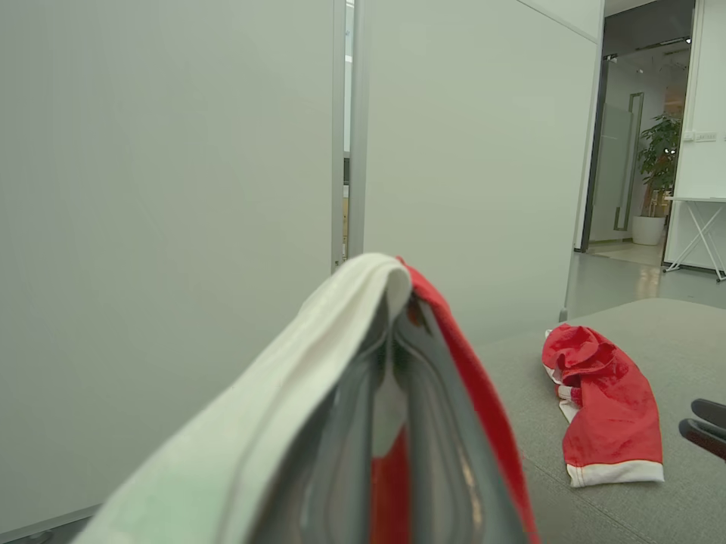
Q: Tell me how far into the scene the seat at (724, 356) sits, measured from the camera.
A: Somewhere near 0.682 m.
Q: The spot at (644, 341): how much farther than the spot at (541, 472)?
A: 0.287 m, approximately.
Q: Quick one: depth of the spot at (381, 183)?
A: Depth: 0.892 m.
